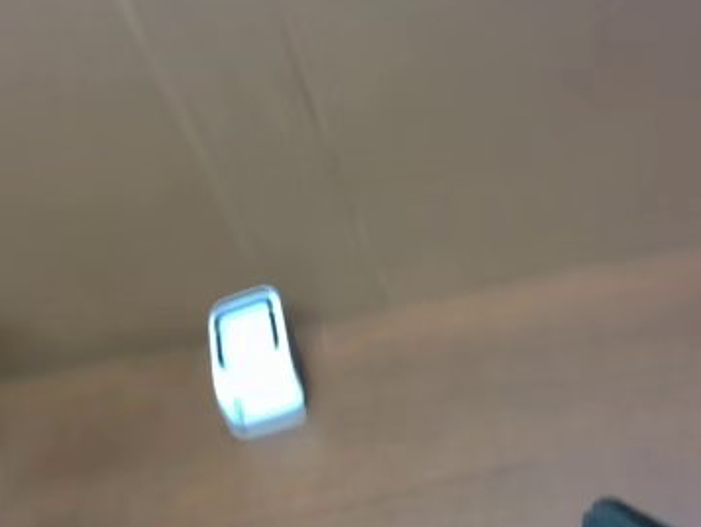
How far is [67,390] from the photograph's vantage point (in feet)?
2.86

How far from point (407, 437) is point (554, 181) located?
0.30 meters

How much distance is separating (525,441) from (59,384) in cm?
67.0

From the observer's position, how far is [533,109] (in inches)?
25.12

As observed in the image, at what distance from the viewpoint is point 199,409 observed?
739mm

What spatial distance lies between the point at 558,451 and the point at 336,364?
0.27 metres

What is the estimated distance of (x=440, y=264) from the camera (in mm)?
745

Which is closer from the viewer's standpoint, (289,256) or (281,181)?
(281,181)

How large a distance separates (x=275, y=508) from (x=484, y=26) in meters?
0.48

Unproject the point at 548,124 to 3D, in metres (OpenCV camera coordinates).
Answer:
(0.188, -0.133, 0.645)

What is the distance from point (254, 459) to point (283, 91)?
37.7cm

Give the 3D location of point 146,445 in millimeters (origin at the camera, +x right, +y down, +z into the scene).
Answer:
(-239, 212, 714)

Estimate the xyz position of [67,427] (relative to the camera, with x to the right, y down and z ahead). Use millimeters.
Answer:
(-375, 217, 797)

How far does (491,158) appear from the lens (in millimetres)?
670

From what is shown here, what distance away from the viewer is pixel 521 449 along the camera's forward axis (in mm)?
554

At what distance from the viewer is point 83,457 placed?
73.5 cm

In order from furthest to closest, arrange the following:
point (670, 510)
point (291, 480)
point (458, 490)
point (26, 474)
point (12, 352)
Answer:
point (12, 352) → point (26, 474) → point (291, 480) → point (458, 490) → point (670, 510)

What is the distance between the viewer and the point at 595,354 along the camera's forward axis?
618 millimetres

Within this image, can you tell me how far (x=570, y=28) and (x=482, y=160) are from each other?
0.463 ft

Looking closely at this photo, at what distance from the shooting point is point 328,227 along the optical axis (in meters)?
0.73

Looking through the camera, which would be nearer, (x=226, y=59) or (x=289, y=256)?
(x=226, y=59)

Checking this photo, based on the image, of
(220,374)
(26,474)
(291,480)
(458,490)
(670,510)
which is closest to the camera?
(670,510)

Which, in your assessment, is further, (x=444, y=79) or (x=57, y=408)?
(x=57, y=408)
